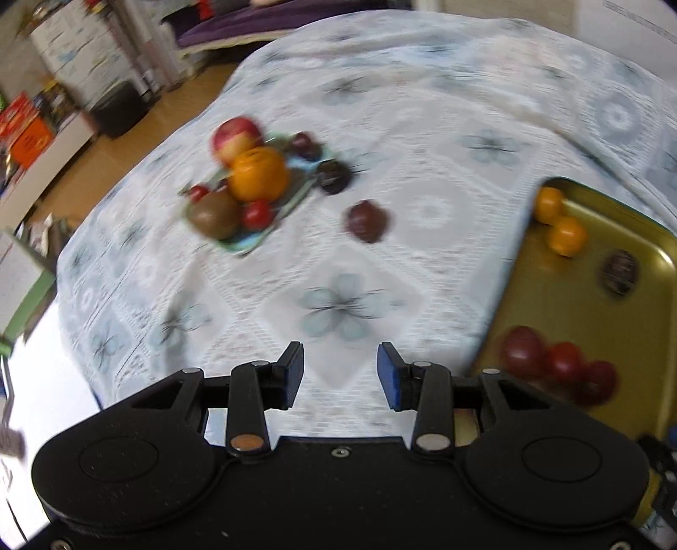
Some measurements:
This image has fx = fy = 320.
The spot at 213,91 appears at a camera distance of 63 in.
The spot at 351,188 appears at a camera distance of 14 in.
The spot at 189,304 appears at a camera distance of 12 in.
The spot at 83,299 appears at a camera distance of 16 in.
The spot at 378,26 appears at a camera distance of 23 in.
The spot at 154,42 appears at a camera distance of 61 in.
